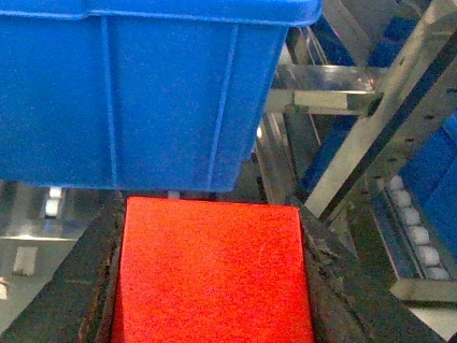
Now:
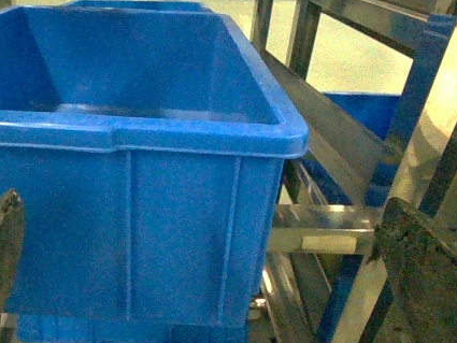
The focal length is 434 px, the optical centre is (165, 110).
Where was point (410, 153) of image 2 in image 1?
[429, 13]
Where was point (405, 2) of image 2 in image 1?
out of view
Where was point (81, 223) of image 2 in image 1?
[56, 96]
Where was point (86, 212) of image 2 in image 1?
[61, 85]
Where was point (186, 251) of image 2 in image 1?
[174, 124]
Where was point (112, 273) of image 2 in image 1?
[95, 145]
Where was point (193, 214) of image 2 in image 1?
[181, 87]
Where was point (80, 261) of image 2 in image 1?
[59, 134]
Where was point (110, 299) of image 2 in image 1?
[94, 169]
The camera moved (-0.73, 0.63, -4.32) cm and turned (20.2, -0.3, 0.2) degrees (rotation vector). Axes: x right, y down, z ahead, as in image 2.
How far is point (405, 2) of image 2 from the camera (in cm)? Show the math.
Same point in image 1: out of view, so can't triangulate
Depth by eye ≈ 70.5 cm
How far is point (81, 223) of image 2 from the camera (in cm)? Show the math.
Same point in image 1: (56, 96)
Lens distortion: small
Corrected for the turn = (56, 96) rotated by (-20.2, 0.3, -0.2) degrees = (53, 254)
Parallax in y = 254 − 223 = 31 px
Pixels from centre = 254 − 110 = 144 px
Depth = (focal length × move down − pixels from centre × move ahead) / parallax = (434 × 0.63 − 144 × (-4.32)) / 31 = (273.42 − (-622.08)) / 31 = 895.5 / 31 = 28.9 cm
